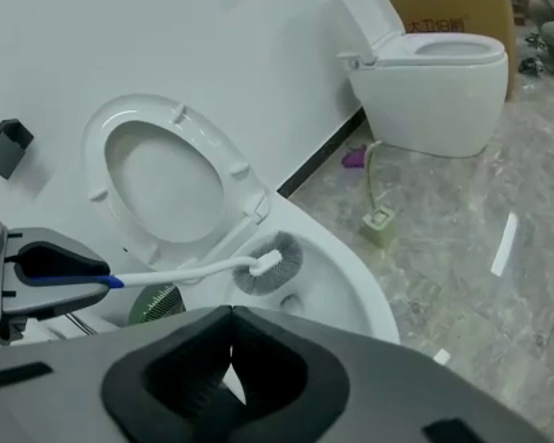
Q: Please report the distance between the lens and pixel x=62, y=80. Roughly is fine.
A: It's about 35 centimetres away.
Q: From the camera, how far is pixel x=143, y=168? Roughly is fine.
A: It's about 40 centimetres away.
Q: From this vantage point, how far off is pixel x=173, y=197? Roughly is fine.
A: That's 45 centimetres.
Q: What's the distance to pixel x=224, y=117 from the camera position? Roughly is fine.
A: 76 centimetres from the camera.
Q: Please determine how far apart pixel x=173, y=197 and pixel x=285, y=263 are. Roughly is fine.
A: My estimate is 33 centimetres.
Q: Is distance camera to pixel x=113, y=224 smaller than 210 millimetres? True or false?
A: False.
